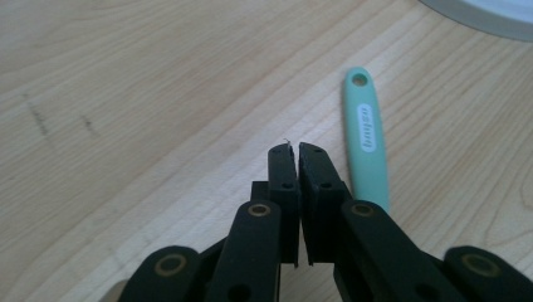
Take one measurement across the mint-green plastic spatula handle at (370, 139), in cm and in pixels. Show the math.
Actual size ~ 1.6 cm
Endpoints: (347, 142), (383, 138)
Size in pixels = sqrt((383 - 347)**2 + (142 - 138)**2) = 36 px
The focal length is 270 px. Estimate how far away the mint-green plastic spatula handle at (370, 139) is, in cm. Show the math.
Distance = focal length * actual size / size in pixels = 270 * 1.6 / 36 = 12.0 cm
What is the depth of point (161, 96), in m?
0.141
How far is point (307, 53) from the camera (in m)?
0.146
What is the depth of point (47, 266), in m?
0.120
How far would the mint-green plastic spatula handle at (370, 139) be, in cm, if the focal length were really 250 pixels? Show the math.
Distance = focal length * actual size / size in pixels = 250 * 1.6 / 36 = 11.1 cm
